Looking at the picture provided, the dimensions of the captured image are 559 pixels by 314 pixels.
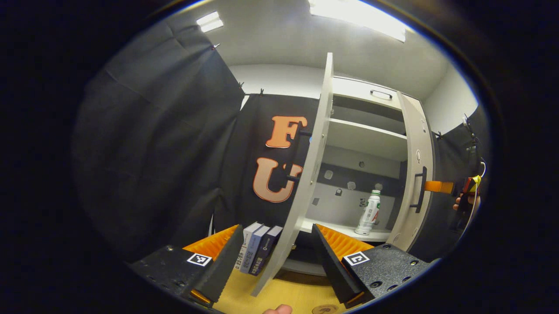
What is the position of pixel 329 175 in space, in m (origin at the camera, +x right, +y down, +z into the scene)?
(0.266, 0.098, 0.686)

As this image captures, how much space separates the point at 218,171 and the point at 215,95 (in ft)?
1.802

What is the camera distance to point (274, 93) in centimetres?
116.1

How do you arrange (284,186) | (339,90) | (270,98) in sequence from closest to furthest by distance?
(339,90) < (284,186) < (270,98)

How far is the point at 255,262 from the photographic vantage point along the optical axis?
0.469 metres

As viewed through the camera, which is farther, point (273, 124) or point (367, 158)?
point (273, 124)

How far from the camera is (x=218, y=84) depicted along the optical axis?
27.77 inches

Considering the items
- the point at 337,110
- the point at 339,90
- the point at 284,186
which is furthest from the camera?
the point at 284,186

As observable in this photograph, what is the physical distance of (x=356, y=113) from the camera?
1.930 ft

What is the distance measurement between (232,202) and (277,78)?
5.813ft

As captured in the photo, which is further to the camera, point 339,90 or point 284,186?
point 284,186

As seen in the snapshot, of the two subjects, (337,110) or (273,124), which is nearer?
(337,110)

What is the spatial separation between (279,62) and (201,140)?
2.099 m

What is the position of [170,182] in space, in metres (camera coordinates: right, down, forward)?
(-0.498, 0.119, 0.490)

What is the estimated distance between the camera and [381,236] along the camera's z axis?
354 millimetres

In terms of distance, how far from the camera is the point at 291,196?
85.7 cm

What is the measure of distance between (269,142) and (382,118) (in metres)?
0.736

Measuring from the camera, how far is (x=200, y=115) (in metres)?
0.632

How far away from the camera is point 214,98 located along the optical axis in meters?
0.711

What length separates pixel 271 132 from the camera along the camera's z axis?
991 millimetres

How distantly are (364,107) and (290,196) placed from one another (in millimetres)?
717

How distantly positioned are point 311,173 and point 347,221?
610 millimetres

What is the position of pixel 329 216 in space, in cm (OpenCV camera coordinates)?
(25.7, 32.7, 62.2)
